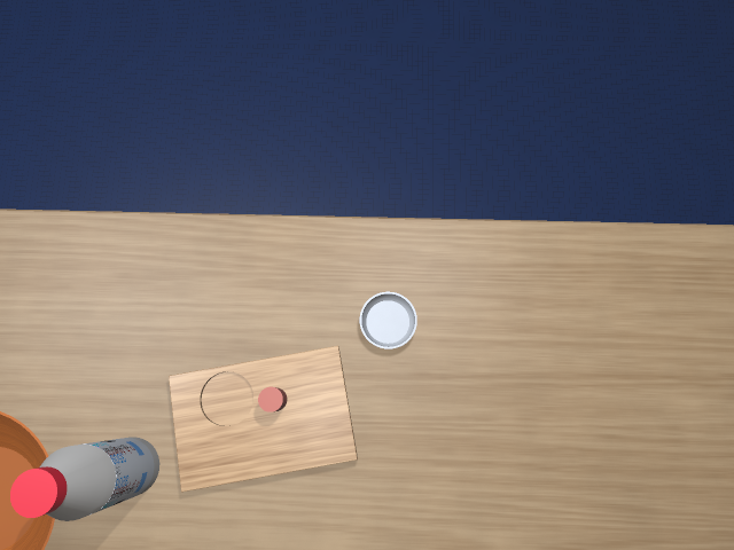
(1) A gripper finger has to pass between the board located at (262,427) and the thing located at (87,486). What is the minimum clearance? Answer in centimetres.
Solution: 2.1 centimetres.
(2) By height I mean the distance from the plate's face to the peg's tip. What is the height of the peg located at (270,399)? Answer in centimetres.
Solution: 2.9 centimetres.
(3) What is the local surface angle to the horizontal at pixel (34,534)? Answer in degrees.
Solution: 48 degrees.
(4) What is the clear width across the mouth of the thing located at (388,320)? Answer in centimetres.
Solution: 4.9 centimetres.
